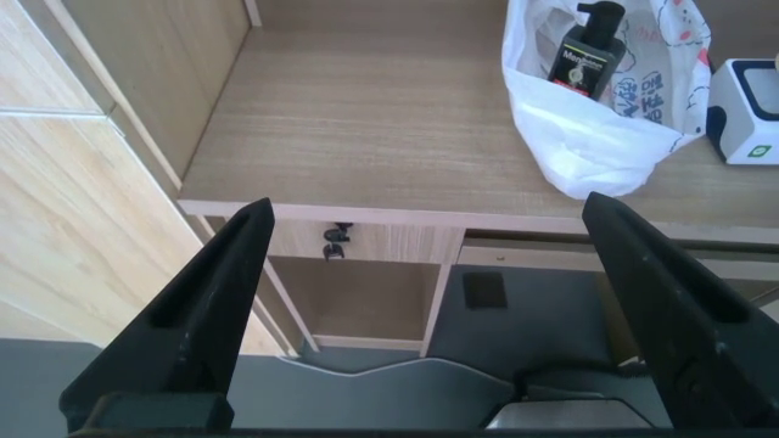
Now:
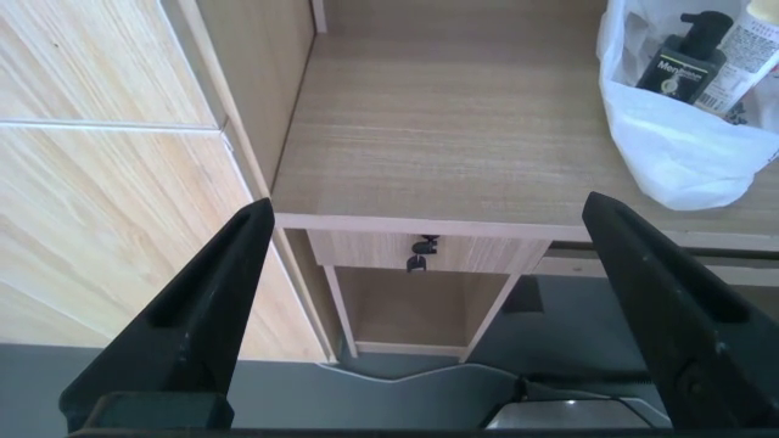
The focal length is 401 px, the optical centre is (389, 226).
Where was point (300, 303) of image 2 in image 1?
hidden
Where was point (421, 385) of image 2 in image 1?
[381, 378]
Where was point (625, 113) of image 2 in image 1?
[524, 102]
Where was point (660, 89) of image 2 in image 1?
[568, 78]
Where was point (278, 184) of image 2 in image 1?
[191, 172]
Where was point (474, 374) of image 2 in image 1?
[433, 367]
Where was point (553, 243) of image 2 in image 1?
[467, 232]
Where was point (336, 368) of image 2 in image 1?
[297, 361]
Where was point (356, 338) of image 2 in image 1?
[312, 331]
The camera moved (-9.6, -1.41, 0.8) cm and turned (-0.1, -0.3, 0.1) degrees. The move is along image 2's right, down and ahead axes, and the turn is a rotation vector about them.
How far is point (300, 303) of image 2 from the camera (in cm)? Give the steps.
In image 1: hidden, so can't triangulate
Estimated depth ≈ 64.0 cm
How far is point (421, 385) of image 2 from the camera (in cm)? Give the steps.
In image 1: (381, 378)
Lens distortion: small
With the camera's turn undone = (381, 378) rotated by (0.1, 0.3, -0.1) degrees = (383, 377)
Parallax in x = 383 − 421 = -38 px
Pixels from centre = 383 − 389 = -6 px
Depth = (focal length × move right − pixels from centre × move ahead) ÷ parallax = (401 × (-9.6) − (-6) × 0.8) ÷ (-38) = (-3849.6 − (-4.8)) ÷ (-38) = -3844.8 ÷ (-38) = 101.2 cm
